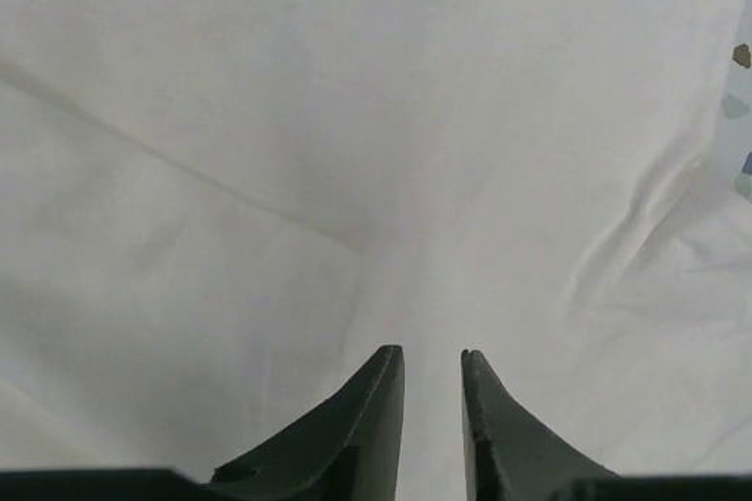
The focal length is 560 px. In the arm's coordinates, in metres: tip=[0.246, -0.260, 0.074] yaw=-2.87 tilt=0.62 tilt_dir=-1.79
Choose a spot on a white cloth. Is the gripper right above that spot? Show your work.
White cloth: at (294, 145)
Where the gripper would land: (380, 281)
Offset right in the image ≈ -0.028 m
Offset up in the image ≈ 0.050 m
Image right, in the arm's axes = (cos(yaw), sin(yaw)) = (cos(-2.87), sin(-2.87)) = (-0.963, -0.268)
Image up, in the arm's axes = (-sin(yaw), cos(yaw)) = (0.268, -0.963)
Move = offset right * image right + offset up * image up = -0.028 * (-0.963, -0.268) + 0.050 * (0.268, -0.963) = (0.040, -0.041) m
New position = tip + move = (0.246, -0.260) + (0.040, -0.041) = (0.286, -0.301) m
Length of the move = sqrt(0.040^2 + (-0.041)^2) = 0.057 m
Lined up (within 0.02 m)? 0.057 >= 0.02, so no
